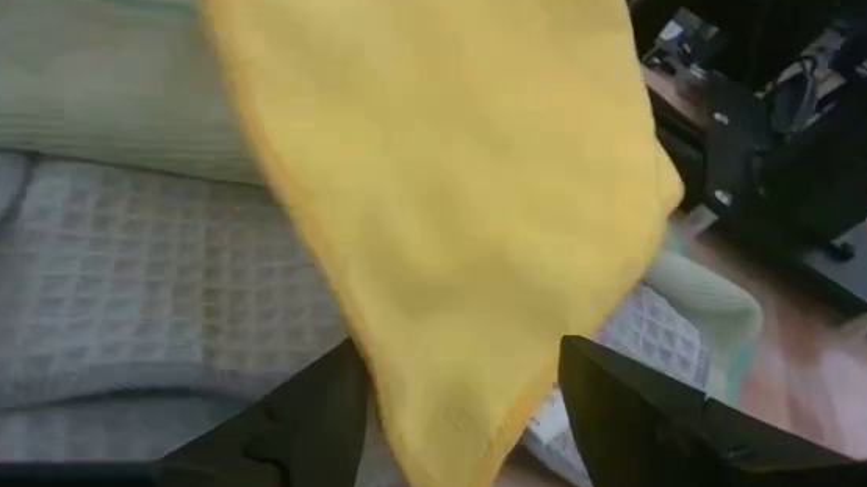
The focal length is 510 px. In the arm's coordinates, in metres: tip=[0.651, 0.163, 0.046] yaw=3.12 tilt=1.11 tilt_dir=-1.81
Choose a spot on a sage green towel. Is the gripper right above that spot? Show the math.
Sage green towel: pixel (57, 91)
Where the gripper would land: (416, 399)
Gap right in the picture ≈ -0.105 m
Gap up in the picture ≈ 0.063 m
Picture right, in the arm's axes = (cos(yaw), sin(yaw)) = (cos(3.12), sin(3.12)) = (-1.000, 0.022)
Picture up, in the arm's axes = (-sin(yaw), cos(yaw)) = (-0.022, -1.000)
Move = gap right × picture right + gap up × picture up = -0.105 × (-1.000, 0.022) + 0.063 × (-0.022, -1.000) = (0.104, -0.065) m
New position = tip + move = (0.651, 0.163) + (0.104, -0.065) = (0.755, 0.098) m
Distance to move = √(0.104² + (-0.065)²) = 0.123 m
Lined up (within 0.02 m)? 0.123 ≥ 0.02, so no
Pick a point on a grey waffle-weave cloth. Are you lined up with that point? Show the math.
Grey waffle-weave cloth: pixel (104, 296)
Where the gripper would land: (416, 399)
Gap right in the picture ≈ -0.075 m
Gap up in the picture ≈ 0.010 m
Picture right, in the arm's axes = (cos(yaw), sin(yaw)) = (cos(3.12), sin(3.12)) = (-1.000, 0.022)
Picture up, in the arm's axes = (-sin(yaw), cos(yaw)) = (-0.022, -1.000)
Move = gap right × picture right + gap up × picture up = -0.075 × (-1.000, 0.022) + 0.010 × (-0.022, -1.000) = (0.075, -0.012) m
New position = tip + move = (0.651, 0.163) + (0.075, -0.012) = (0.726, 0.151) m
Distance to move = √(0.075² + (-0.012)²) = 0.076 m
Lined up (within 0.02 m)? 0.076 ≥ 0.02, so no
